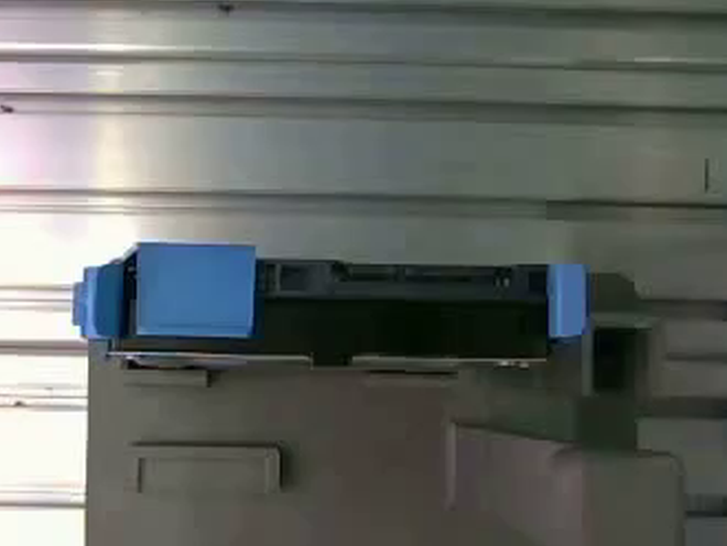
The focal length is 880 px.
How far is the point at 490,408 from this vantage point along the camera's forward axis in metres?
0.35

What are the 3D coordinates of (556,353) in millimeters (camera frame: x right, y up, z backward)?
(72, -31, -345)

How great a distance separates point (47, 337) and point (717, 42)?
11.83 inches

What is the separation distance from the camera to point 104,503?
12.79 inches

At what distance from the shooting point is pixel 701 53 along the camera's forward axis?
392 mm

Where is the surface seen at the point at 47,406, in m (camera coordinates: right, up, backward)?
(-0.126, -0.053, -0.334)

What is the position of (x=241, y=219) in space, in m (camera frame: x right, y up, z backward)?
(-0.050, 0.022, -0.355)

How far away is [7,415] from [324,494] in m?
0.13

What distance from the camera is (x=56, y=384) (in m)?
0.34

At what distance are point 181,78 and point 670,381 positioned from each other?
0.767 feet

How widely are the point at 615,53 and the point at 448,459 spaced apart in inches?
7.11

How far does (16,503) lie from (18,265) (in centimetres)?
9.6

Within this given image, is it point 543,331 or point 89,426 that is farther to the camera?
point 89,426

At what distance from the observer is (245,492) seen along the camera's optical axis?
328 millimetres

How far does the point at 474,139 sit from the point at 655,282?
3.68 inches

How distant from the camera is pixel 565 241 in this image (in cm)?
37.4

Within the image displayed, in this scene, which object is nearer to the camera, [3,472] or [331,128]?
[3,472]

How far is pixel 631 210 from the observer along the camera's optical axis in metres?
0.38

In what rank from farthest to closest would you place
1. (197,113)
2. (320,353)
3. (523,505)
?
(197,113), (523,505), (320,353)

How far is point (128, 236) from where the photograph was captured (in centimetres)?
34.7

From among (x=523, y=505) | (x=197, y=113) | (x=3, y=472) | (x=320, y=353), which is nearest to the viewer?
(x=320, y=353)

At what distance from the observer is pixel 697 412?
37.5 centimetres
